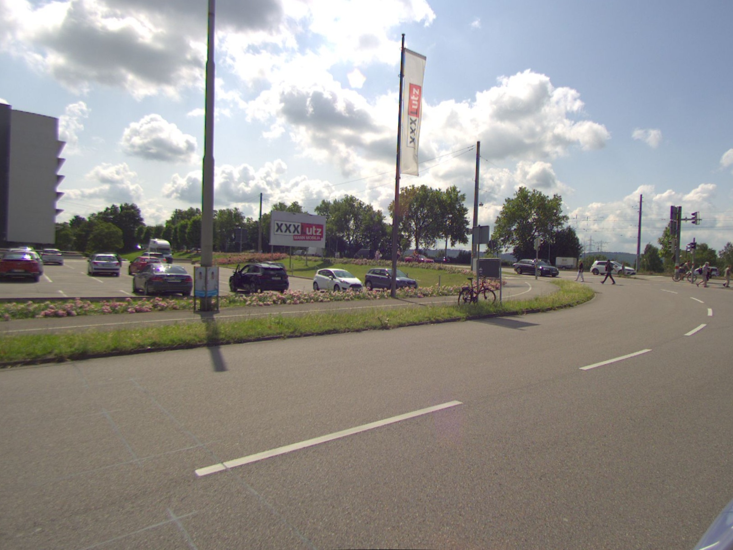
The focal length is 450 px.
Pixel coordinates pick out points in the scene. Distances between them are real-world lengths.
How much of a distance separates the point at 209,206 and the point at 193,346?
582cm

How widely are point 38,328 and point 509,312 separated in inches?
511

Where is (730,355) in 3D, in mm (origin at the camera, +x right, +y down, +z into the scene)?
(6604, 1412, 7991)

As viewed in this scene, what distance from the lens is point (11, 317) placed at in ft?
37.4

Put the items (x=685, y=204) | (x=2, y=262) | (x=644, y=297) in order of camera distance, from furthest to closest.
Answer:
(x=685, y=204) → (x=2, y=262) → (x=644, y=297)

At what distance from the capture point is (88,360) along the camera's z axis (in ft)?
24.9

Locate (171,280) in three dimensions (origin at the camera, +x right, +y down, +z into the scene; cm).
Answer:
(-846, 23, 2017)

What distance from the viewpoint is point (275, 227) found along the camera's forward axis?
5763 cm

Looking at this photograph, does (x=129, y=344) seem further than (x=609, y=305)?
No

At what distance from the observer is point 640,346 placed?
9.05 m

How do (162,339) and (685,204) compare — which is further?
(685,204)

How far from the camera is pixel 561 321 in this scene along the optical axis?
43.7 feet

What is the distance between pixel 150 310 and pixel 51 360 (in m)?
5.82

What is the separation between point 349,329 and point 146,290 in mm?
12822

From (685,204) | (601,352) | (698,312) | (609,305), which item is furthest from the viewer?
(685,204)

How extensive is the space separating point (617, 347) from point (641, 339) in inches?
57.5

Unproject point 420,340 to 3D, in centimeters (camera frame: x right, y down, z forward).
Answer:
(118, 134, 974)

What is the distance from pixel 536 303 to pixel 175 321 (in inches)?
483

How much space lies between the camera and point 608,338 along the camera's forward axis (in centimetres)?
1006

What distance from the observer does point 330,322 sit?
11.2 metres

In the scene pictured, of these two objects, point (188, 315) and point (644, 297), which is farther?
point (644, 297)

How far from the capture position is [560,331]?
11.1m

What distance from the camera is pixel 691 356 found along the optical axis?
26.0ft
